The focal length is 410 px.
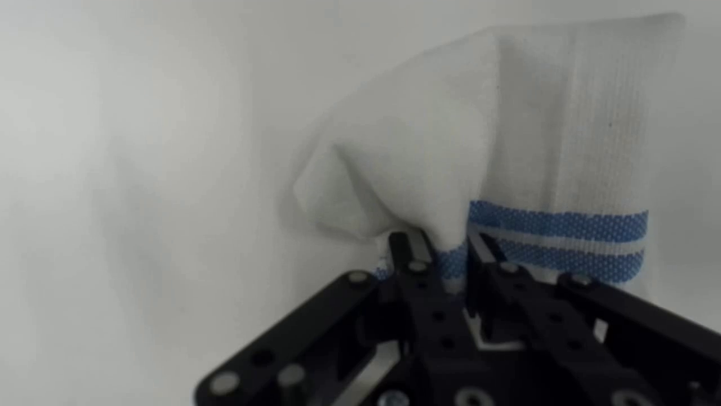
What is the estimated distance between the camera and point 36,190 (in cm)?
20.4

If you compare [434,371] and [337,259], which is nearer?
[434,371]

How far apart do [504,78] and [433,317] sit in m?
0.092

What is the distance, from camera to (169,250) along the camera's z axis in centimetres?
20.0

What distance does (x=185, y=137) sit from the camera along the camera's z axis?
0.188 meters

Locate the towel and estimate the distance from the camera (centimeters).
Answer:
[428,124], 14.9 centimeters

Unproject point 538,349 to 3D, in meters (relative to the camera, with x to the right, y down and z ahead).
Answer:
(0.041, 0.033, 0.095)

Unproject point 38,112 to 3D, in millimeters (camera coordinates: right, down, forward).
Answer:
(-153, -44, 195)

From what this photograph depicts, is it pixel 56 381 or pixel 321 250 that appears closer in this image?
pixel 321 250

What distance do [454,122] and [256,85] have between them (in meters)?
0.087

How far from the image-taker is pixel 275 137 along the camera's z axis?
7.15 inches

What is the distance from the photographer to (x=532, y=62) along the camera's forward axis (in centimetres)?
14.0

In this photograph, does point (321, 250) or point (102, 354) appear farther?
point (102, 354)

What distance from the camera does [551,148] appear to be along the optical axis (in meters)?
0.145

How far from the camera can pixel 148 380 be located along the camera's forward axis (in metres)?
0.216

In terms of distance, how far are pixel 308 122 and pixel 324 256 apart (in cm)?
6.0

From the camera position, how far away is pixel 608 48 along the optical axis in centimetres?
13.5

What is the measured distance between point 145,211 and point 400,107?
13.2 cm
